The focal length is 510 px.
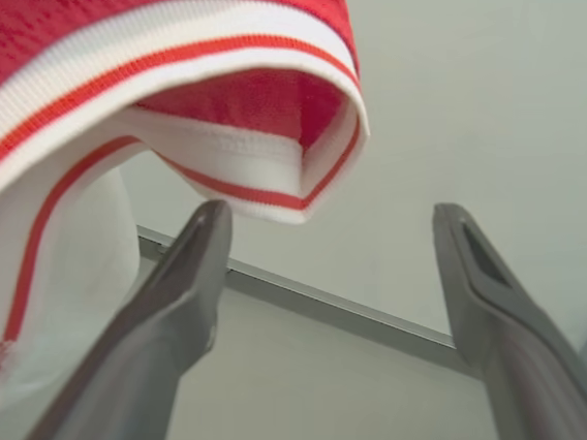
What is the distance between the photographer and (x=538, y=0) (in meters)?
0.520

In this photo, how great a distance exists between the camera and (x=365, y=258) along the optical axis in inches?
29.28

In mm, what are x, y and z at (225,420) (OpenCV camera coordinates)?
(-91, 268, 686)

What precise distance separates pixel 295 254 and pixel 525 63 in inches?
16.15

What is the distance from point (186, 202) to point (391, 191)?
1.002 ft

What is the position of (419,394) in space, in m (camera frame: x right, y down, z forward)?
(0.186, 0.258, 0.750)

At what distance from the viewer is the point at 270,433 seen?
26.58 inches

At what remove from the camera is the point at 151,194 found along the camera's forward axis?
2.598 feet

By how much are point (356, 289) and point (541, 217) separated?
28.2 centimetres

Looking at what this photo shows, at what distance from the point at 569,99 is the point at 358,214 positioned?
11.75 inches

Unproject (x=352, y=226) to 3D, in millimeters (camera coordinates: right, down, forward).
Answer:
(84, 9, 726)

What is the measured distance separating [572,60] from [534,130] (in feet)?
0.282

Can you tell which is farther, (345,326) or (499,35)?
(345,326)

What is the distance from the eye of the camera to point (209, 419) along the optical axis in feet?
2.243

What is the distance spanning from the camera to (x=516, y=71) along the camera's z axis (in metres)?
0.562

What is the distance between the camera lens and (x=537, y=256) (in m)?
0.657

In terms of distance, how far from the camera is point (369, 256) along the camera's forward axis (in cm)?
74.0

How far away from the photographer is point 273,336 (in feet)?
2.745

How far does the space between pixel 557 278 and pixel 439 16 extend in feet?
1.225
